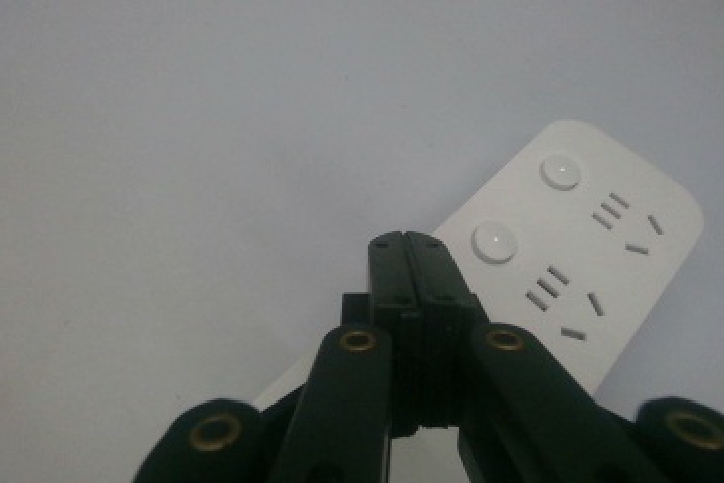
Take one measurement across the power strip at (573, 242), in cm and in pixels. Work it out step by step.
Physical span ≈ 6.5 cm
Edges: (489, 179), (655, 304)
Span in pixels = √((655 - 489)² + (304 - 179)²) = 208 px
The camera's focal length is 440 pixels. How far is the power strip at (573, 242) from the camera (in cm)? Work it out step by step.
Distance = focal length × physical span / span in pixels = 440 × 6.5 / 208 = 13.8 cm
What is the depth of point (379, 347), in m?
0.07
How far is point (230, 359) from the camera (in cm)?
14.8
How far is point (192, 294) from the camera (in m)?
0.16
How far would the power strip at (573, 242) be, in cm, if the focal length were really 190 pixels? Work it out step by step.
Distance = focal length × physical span / span in pixels = 190 × 6.5 / 208 = 5.9 cm
